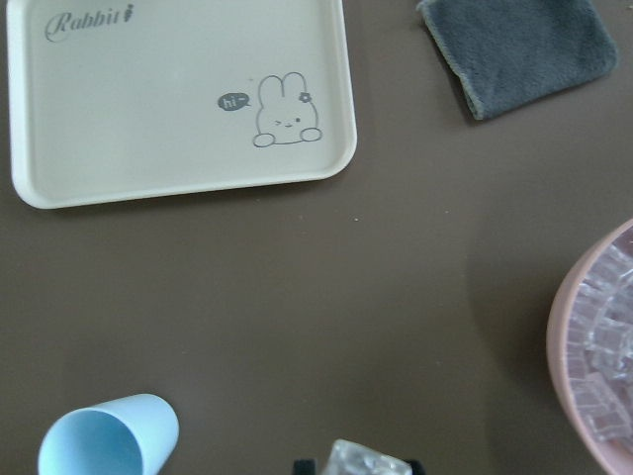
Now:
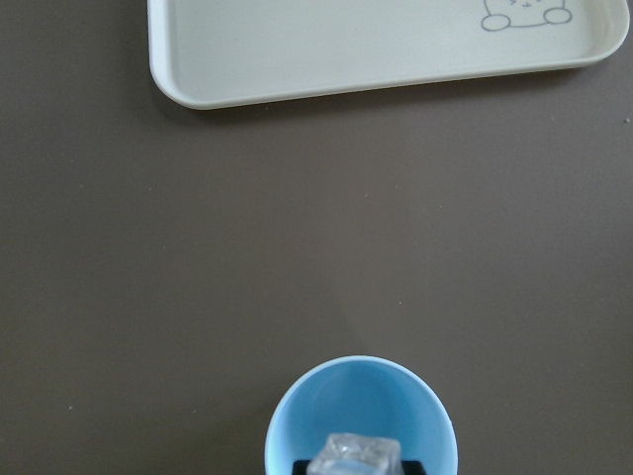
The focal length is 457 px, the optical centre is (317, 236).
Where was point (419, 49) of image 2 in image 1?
[208, 162]
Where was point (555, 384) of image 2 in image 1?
[282, 412]
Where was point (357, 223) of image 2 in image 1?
[157, 294]
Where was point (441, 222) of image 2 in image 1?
[215, 294]
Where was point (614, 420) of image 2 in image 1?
[321, 438]
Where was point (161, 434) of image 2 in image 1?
[25, 435]
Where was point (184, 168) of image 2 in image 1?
[41, 251]
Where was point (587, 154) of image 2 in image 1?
[322, 245]
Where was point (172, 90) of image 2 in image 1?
[31, 195]
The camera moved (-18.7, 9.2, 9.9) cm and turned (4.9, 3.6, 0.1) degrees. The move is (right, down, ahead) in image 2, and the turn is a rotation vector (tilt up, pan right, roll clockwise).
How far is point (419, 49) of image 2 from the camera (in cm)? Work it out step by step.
Same point in image 1: (208, 162)
Lens distortion: small
With the camera's turn undone = (208, 162) rotated by (-4.9, -3.6, -0.1) degrees = (178, 201)
Parallax in x = 178 - 419 = -241 px
Pixels from centre = 178 - 317 = -139 px
Depth = (focal length × move right - pixels from centre × move ahead) / parallax = (457 × (-18.7) - (-139) × 9.9) / (-241) = (-8545.9 - (-1376.1)) / (-241) = -7169.8 / (-241) = 29.8 cm
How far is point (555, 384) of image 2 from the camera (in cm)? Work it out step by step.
Same point in image 1: (282, 412)
Lens distortion: small
With the camera's turn undone = (282, 412) rotated by (-4.9, -3.6, -0.1) degrees = (251, 460)
Parallax in x = 251 - 555 = -304 px
Pixels from centre = 251 - 317 = -66 px
Depth = (focal length × move right - pixels from centre × move ahead) / parallax = (457 × (-18.7) - (-66) × 9.9) / (-304) = (-8545.9 - (-653.4)) / (-304) = -7892.5 / (-304) = 26.0 cm
